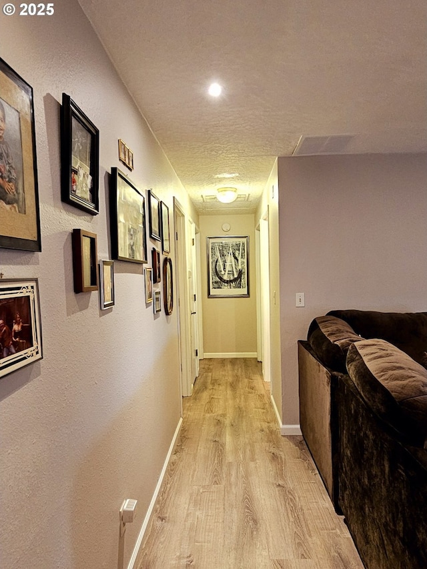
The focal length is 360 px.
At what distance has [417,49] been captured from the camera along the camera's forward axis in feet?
5.09

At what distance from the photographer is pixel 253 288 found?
578cm

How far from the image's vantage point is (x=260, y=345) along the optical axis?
17.7 feet

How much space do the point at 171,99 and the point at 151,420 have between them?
71.7 inches

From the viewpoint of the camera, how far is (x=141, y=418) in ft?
6.23

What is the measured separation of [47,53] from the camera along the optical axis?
1.01 metres

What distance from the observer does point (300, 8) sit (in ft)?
4.21

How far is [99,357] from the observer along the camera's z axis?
1.34 meters

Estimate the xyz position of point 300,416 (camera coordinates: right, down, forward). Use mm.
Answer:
(732, 1110, 3002)

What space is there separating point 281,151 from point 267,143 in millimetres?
244

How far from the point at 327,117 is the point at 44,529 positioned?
240 cm

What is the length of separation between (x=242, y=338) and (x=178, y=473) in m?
3.41

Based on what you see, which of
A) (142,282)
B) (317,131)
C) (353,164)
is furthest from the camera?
(353,164)

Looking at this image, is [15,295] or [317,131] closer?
[15,295]

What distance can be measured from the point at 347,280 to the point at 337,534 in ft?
6.02

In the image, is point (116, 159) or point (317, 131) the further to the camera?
point (317, 131)

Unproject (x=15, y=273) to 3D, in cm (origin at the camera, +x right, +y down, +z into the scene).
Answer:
(-46, -2, 82)

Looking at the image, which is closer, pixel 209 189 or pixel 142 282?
pixel 142 282

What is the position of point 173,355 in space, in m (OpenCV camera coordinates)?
(-0.34, 0.59, 2.98)

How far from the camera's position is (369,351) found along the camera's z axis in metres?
1.62

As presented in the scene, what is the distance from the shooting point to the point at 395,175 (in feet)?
9.85

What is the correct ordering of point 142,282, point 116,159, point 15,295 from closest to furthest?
point 15,295, point 116,159, point 142,282

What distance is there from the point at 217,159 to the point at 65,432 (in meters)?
2.45
